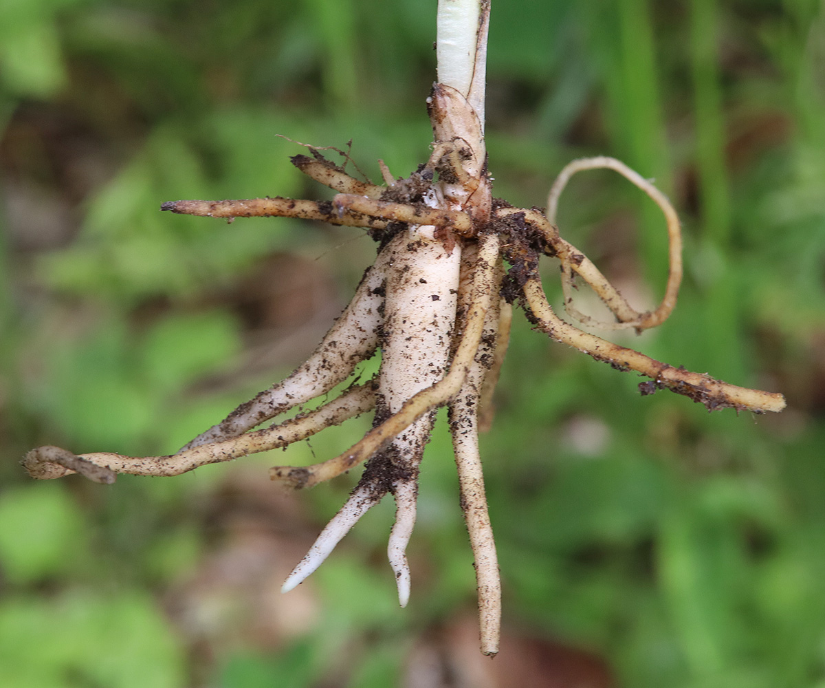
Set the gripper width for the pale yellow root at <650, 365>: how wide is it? A gripper closing on the pale yellow root at <650, 365> needs an opening of about 3mm.
